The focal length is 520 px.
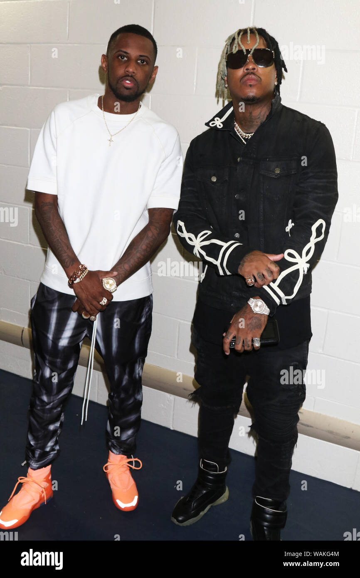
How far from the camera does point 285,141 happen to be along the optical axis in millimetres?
1900

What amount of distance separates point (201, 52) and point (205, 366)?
1.46 m

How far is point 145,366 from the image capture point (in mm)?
2965

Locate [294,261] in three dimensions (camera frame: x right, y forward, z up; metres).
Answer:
(0.40, 1.82, 0.10)

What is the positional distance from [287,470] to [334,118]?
1485 millimetres

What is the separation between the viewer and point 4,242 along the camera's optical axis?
129 inches

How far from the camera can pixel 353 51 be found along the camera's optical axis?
7.07ft

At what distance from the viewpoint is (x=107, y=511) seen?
2.28 metres

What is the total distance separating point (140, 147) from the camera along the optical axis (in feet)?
6.73

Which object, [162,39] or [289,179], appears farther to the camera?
[162,39]

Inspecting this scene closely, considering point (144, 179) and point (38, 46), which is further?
point (38, 46)

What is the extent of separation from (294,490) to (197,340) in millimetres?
965

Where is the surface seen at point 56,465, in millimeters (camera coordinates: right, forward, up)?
(-607, 2561, -864)

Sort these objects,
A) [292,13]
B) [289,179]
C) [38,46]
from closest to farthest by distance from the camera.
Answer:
1. [289,179]
2. [292,13]
3. [38,46]

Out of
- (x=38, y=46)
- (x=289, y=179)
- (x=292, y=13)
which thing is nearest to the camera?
(x=289, y=179)

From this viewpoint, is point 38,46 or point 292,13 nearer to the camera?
point 292,13

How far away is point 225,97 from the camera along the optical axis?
2.45 m

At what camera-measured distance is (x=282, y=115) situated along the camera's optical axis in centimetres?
194

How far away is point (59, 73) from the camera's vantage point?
2824 mm

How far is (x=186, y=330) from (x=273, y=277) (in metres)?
1.11

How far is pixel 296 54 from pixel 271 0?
0.26 m

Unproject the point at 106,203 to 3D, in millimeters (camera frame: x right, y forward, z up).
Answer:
(-286, 2033, 335)

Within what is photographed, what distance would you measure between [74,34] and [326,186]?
5.62ft
